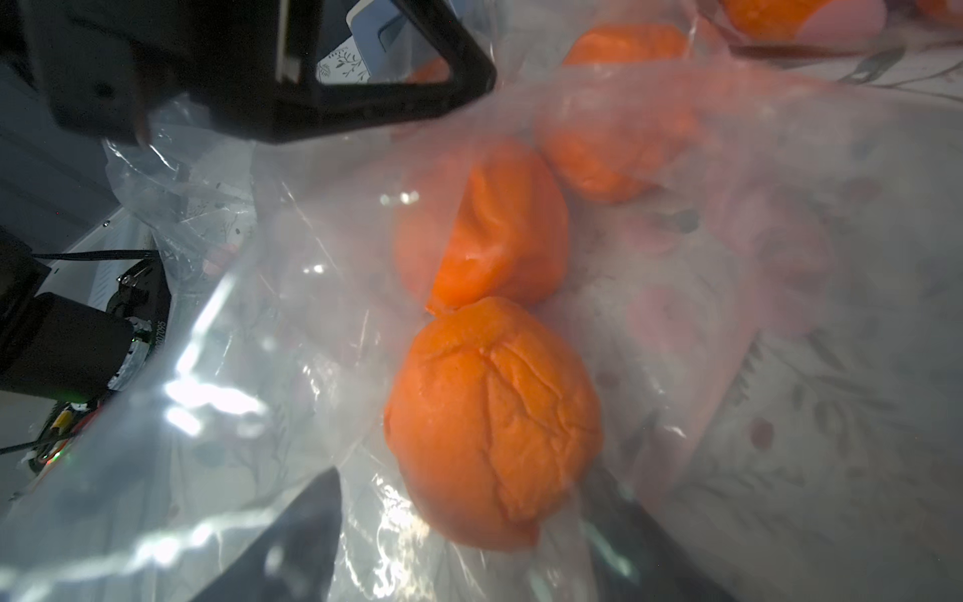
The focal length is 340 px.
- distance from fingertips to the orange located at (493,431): 0.7 in
